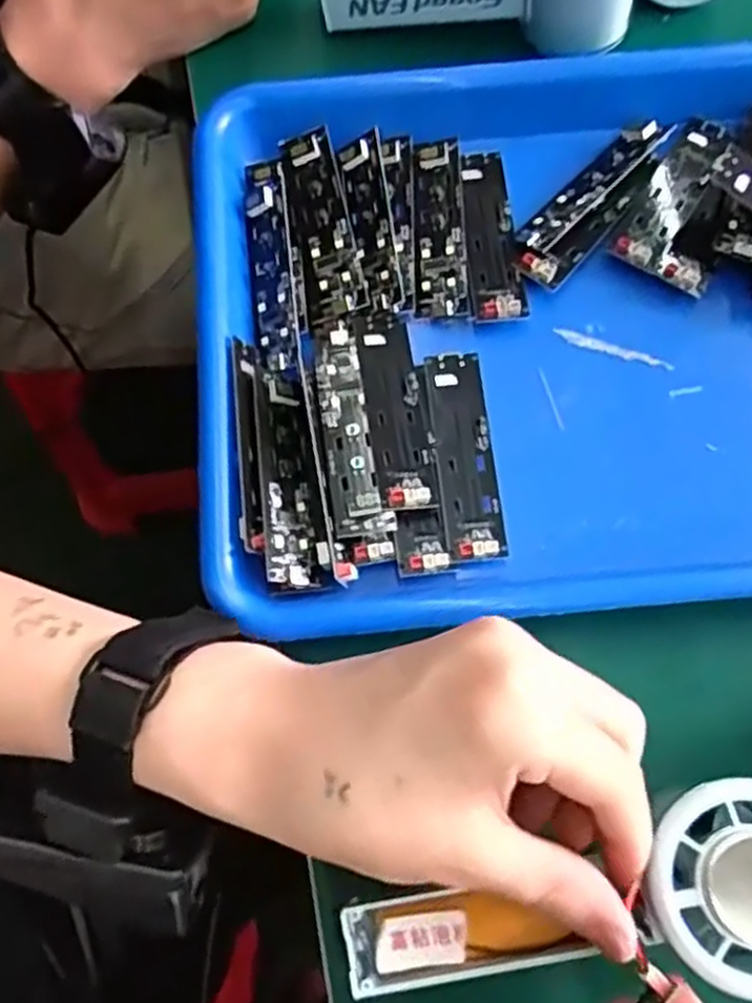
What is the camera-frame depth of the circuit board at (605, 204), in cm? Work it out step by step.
Opposite edges: (667, 125), (526, 278)
Actual size parallel to the image plane ≈ 9.4 cm
Size in pixels = sqrt((667 - 526)^2 + (278 - 125)^2) = 208 px
Focal length ≈ 800 px
Depth = focal length * actual size / size in pixels = 800 * 9.4 / 208 = 36.2 cm
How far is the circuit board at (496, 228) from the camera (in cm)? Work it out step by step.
Opposite edges: (478, 153), (501, 321)
Actual size parallel to the image plane ≈ 7.6 cm
Size in pixels = sqrt((501 - 478)^2 + (321 - 153)^2) = 170 px
Depth = focal length * actual size / size in pixels = 800 * 7.6 / 170 = 35.8 cm
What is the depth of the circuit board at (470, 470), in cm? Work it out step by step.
Opposite edges: (447, 355), (478, 561)
Actual size parallel to the image plane ≈ 8.5 cm
Size in pixels = sqrt((478 - 447)^2 + (561 - 355)^2) = 208 px
Depth = focal length * actual size / size in pixels = 800 * 8.5 / 208 = 32.7 cm
